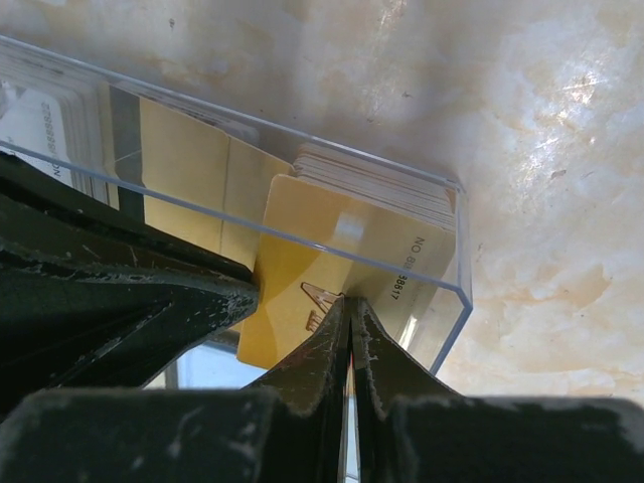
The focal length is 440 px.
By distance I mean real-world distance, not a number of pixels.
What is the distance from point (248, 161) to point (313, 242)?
37 mm

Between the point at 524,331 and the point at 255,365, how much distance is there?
114mm

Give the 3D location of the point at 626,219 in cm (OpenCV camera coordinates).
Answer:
(10.5, -0.7, 14.0)

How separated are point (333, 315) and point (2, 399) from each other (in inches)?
3.01

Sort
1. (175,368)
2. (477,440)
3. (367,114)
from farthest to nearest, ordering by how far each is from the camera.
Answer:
1. (175,368)
2. (367,114)
3. (477,440)

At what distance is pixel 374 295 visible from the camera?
0.144 meters

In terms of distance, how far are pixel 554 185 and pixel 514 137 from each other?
0.023m

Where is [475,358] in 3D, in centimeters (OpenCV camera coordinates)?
(7.0, 5.3, 19.1)

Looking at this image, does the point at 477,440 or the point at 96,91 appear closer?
the point at 477,440

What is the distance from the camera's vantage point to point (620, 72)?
0.119 metres

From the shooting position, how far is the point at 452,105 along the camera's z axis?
138 millimetres

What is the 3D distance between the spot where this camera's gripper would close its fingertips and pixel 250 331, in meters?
0.048

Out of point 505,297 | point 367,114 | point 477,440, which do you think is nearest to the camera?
point 477,440

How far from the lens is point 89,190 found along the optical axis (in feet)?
0.557

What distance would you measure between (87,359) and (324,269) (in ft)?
0.232

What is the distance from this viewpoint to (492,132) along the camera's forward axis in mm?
138

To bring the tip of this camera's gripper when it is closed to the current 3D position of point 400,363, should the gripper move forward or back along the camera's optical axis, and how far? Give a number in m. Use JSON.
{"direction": "back", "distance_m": 0.061}

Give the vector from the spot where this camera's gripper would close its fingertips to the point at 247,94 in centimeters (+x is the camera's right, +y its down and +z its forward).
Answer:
(-3.7, -7.3, 0.8)

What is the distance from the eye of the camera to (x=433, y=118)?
142mm

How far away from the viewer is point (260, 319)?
0.168 m

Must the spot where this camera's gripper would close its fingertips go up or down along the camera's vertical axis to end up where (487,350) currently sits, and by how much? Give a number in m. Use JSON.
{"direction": "down", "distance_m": 0.027}

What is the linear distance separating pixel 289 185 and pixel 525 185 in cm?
8.1

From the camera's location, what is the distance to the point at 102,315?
0.366 feet

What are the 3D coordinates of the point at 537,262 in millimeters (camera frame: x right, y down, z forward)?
(82, 8, 158)

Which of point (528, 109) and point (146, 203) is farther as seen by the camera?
point (146, 203)

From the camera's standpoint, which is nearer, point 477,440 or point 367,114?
point 477,440

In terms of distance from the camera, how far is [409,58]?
135 mm
